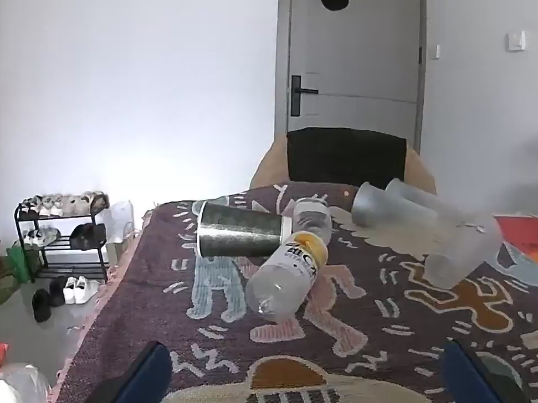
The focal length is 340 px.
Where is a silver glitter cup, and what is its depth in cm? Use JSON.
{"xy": [242, 229], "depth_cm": 48.5}
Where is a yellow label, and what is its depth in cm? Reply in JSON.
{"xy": [302, 253], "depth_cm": 40.2}
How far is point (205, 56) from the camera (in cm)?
161.5
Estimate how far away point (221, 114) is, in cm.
176.7
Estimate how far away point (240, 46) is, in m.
1.620
